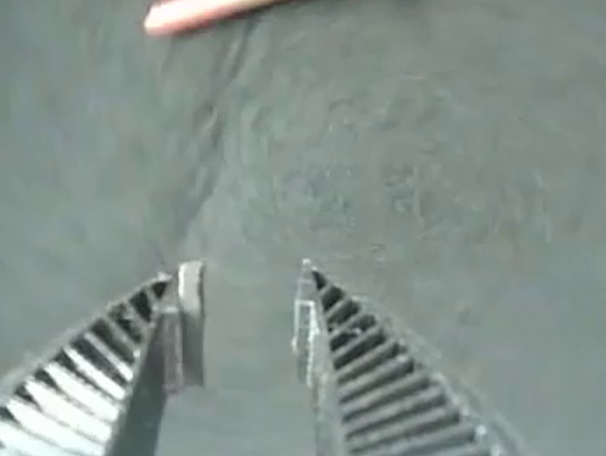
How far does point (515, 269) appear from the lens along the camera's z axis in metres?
0.213

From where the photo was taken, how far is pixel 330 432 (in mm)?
91

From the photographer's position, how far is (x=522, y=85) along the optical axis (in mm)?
190

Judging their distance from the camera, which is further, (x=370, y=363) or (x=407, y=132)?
(x=407, y=132)

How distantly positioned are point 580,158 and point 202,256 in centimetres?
12.1

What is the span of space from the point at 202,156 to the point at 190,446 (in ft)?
0.389

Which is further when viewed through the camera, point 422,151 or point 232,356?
point 232,356

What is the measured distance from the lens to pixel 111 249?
0.272 meters

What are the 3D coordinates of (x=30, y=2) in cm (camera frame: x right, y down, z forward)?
(-8.5, -7.0, 24.0)

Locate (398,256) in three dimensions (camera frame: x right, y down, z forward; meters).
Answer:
(0.027, 0.008, 0.226)

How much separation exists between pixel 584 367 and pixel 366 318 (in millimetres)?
126

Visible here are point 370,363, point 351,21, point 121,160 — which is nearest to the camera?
point 370,363

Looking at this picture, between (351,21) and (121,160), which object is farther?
(121,160)

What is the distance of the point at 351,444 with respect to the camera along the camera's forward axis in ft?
0.292

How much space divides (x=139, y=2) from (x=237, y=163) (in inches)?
2.17

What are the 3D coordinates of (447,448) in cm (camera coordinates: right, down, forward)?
(1.6, 2.4, 8.9)

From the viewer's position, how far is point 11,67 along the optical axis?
254mm

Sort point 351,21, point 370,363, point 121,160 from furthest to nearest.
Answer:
point 121,160 > point 351,21 > point 370,363

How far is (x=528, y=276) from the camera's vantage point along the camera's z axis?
8.36 inches

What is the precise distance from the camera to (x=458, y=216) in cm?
21.3

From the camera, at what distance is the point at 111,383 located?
0.314 ft

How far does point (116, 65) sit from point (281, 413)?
12.7 cm

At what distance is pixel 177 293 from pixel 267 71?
11.3 centimetres
